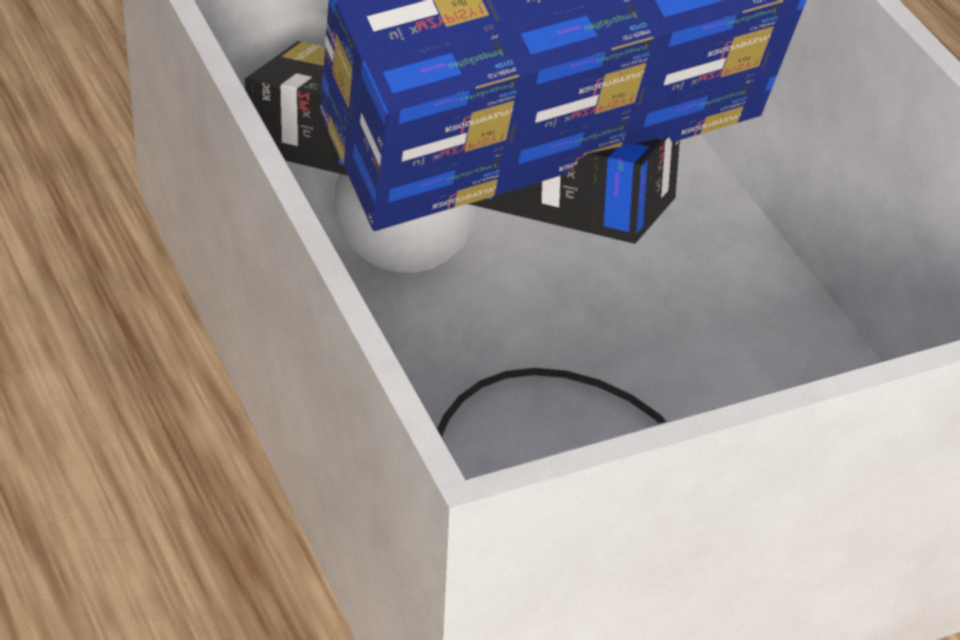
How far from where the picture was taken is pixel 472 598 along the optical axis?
75.0 cm

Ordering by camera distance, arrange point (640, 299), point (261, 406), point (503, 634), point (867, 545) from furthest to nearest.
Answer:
point (640, 299)
point (261, 406)
point (867, 545)
point (503, 634)

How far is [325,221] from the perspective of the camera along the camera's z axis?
107.6 centimetres

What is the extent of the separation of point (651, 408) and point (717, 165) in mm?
191

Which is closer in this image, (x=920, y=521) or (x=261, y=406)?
(x=920, y=521)

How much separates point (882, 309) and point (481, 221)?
0.681ft

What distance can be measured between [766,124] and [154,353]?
322 mm

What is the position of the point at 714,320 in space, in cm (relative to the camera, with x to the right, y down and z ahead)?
(11.3, 0.0, 103.4)

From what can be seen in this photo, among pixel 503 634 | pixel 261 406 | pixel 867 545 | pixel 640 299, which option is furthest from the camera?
pixel 640 299

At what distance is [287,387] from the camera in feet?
2.92

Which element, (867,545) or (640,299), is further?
(640,299)

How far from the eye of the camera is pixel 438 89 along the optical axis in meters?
0.83

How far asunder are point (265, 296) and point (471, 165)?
0.331 ft

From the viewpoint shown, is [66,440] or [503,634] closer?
[503,634]

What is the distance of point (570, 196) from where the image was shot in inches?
36.76

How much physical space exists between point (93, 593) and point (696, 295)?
0.33 metres

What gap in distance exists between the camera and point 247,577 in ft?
2.98

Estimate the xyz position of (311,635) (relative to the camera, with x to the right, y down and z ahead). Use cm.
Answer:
(-7.0, 13.0, 88.6)

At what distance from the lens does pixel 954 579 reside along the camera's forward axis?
34.34 inches

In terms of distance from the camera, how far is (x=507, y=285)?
104.7cm

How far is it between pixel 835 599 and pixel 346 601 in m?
0.20

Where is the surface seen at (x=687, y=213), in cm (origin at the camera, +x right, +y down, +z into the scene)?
(10.6, -5.4, 109.3)

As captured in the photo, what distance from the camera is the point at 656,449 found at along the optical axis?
73.6cm
